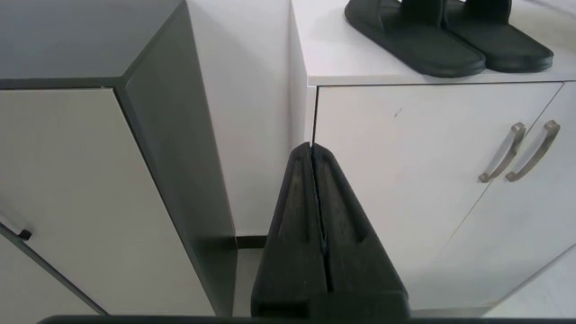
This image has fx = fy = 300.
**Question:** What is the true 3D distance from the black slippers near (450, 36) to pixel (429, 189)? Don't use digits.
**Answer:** Eighteen centimetres.

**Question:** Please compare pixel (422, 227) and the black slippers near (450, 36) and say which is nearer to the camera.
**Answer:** The black slippers near (450, 36).

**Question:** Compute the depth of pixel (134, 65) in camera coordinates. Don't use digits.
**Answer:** Twenty-seven centimetres.

